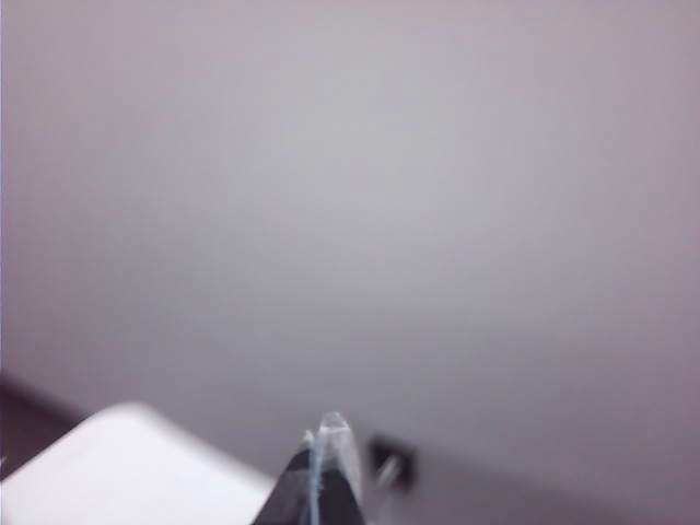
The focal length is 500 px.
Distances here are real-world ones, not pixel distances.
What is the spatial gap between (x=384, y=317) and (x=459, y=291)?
0.467 feet

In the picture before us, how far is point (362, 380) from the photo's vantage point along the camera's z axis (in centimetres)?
87.6

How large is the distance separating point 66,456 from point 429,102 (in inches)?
23.04

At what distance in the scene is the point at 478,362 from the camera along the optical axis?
2.426 feet

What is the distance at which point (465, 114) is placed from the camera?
0.604 m

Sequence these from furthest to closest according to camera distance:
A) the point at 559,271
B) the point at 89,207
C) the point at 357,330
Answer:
the point at 89,207 > the point at 357,330 > the point at 559,271

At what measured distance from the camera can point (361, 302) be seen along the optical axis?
0.809 metres

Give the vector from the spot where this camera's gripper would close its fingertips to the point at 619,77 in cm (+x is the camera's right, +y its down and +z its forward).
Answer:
(27.6, -22.4, 41.1)

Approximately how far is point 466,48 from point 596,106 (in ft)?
0.511

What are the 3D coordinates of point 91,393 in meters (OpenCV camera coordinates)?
(-0.772, 0.385, 1.456)

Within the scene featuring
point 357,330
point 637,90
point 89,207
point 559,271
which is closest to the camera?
point 637,90

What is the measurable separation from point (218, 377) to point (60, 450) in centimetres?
53.6

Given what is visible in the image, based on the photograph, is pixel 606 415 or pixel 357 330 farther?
pixel 357 330

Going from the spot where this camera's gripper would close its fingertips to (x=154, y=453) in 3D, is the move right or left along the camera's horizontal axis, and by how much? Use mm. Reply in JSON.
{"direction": "left", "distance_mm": 209}

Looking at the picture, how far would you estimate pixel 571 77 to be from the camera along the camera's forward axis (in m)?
0.529

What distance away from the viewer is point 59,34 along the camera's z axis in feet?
2.912

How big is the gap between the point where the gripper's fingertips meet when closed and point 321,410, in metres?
0.903

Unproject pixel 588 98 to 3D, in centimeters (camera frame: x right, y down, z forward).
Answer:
(24.7, -17.2, 53.0)

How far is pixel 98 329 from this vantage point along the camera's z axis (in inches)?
50.17

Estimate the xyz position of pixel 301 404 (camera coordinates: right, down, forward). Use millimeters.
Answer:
(-109, 283, 984)

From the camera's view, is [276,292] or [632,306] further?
[276,292]

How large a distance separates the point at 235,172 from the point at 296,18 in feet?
0.886

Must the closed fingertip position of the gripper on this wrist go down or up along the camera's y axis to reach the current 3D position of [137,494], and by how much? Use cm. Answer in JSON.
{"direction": "down", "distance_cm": 19.4}

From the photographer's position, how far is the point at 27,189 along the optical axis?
3.785 ft

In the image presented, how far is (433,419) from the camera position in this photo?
823 mm

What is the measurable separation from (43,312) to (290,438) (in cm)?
87.8

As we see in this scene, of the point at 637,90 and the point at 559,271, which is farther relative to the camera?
the point at 559,271
